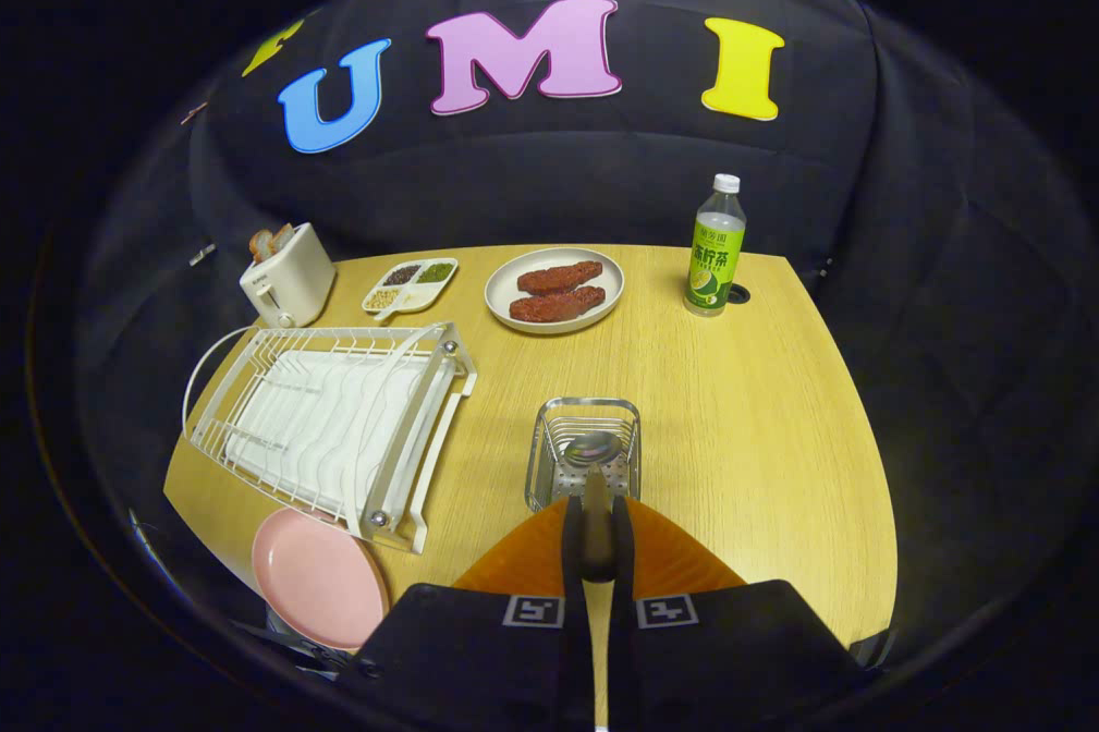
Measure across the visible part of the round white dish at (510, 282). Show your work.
Real size ≈ 19.7 cm
Edge pixels: (485, 295), (623, 286)
Size in the image = √((623 − 485)² + (295 − 286)²) = 138 px
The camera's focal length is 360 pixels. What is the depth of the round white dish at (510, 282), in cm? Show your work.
Distance from the camera = focal length × real size / size in the image = 360 × 19.7 / 138 = 51.4 cm
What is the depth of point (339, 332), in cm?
34.7
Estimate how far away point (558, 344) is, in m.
0.43
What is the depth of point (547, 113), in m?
0.46
